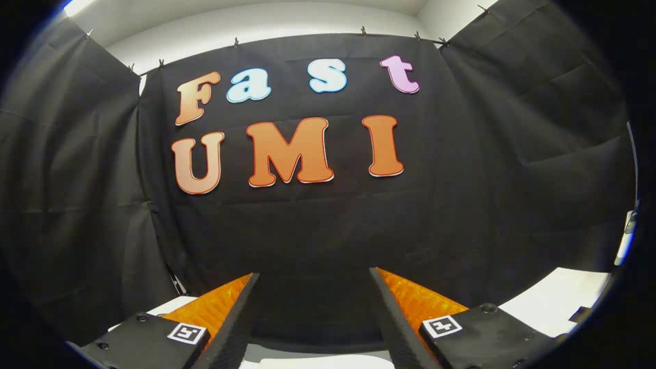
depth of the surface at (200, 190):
39.6 in
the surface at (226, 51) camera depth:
42.5 in
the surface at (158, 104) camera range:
40.1 in
